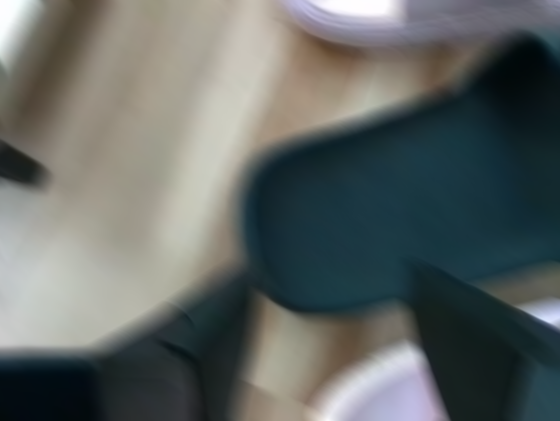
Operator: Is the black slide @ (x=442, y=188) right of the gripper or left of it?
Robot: right
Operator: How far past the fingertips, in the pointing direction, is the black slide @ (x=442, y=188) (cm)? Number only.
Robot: 6.5
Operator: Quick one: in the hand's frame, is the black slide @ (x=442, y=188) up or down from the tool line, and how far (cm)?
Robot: 0.9 up
